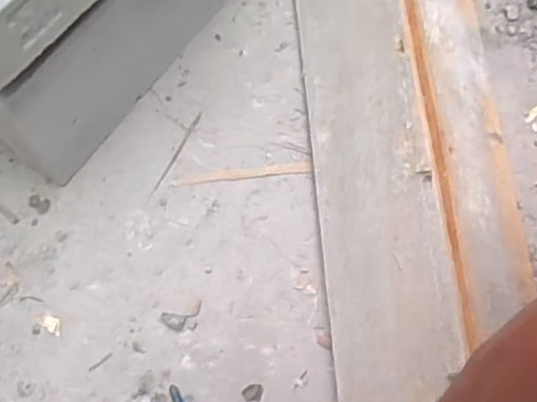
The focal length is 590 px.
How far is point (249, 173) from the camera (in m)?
0.855
